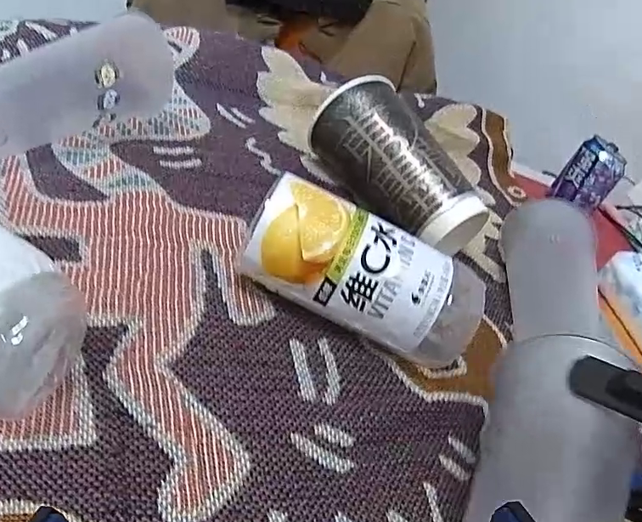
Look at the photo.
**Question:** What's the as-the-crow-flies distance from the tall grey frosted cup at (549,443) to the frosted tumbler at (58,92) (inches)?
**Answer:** 13.4

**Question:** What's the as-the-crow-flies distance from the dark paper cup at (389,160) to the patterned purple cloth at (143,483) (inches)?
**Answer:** 10.8

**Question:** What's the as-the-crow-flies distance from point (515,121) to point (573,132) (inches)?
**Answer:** 8.4

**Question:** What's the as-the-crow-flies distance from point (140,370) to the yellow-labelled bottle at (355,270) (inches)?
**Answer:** 4.6

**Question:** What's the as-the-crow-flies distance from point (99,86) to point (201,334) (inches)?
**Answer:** 7.3

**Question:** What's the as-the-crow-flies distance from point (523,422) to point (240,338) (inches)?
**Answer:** 5.8

